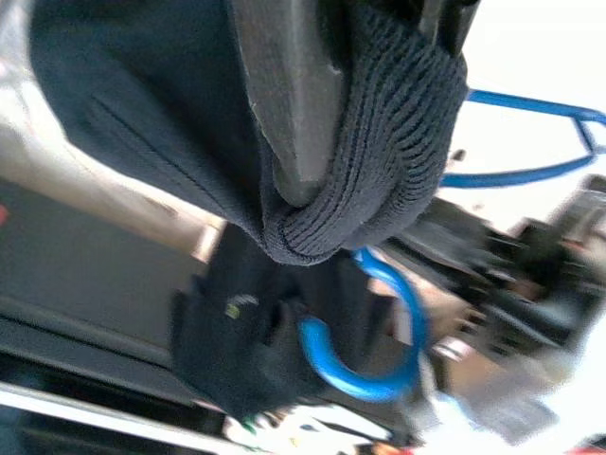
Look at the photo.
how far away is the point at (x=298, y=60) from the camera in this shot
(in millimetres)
73 millimetres
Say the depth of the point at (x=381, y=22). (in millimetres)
68 millimetres
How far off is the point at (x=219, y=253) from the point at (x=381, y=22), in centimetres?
81.1 centimetres
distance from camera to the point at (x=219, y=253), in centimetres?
84.9 centimetres
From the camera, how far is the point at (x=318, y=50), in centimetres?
7.2 centimetres
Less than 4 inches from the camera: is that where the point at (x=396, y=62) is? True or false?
true
